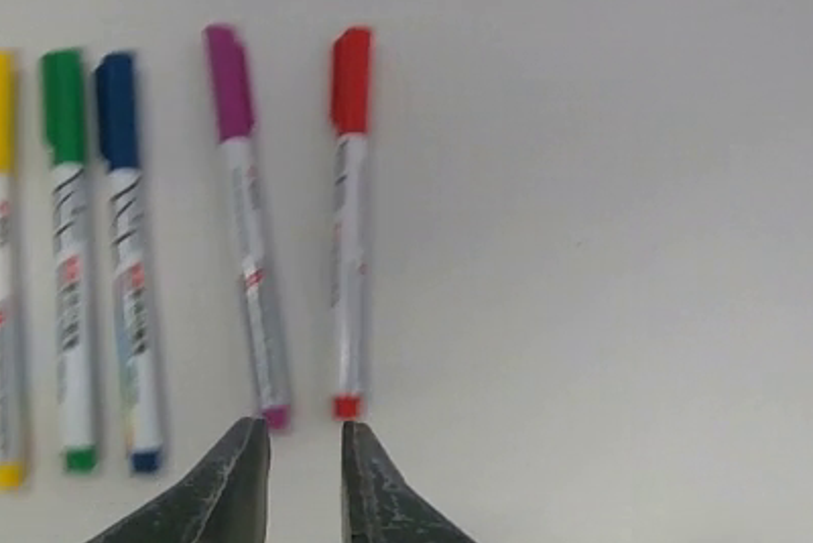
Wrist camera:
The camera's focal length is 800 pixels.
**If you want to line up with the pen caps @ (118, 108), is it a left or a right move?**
Left, no doubt.

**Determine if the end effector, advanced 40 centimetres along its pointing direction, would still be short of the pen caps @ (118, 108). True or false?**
False

